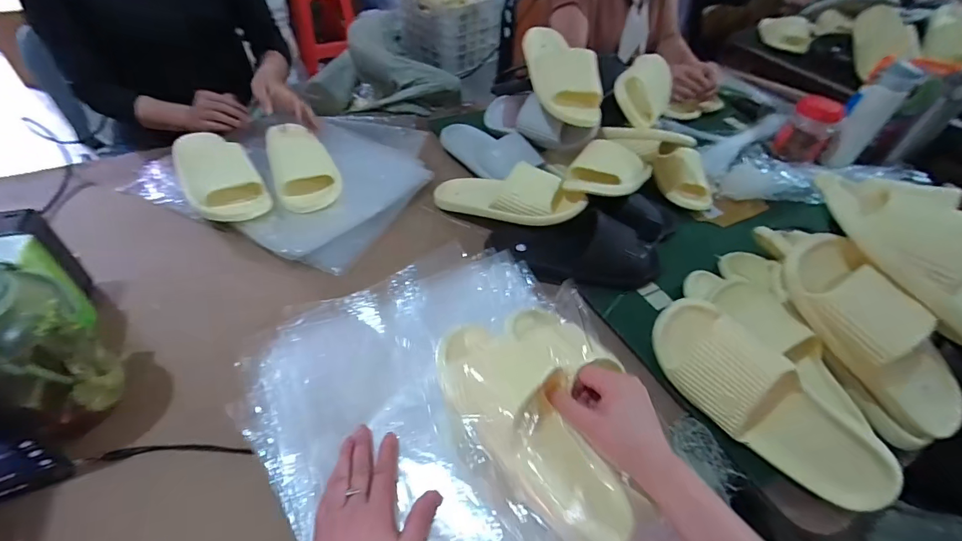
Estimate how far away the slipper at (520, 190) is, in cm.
71.4
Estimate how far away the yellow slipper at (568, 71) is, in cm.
74.8
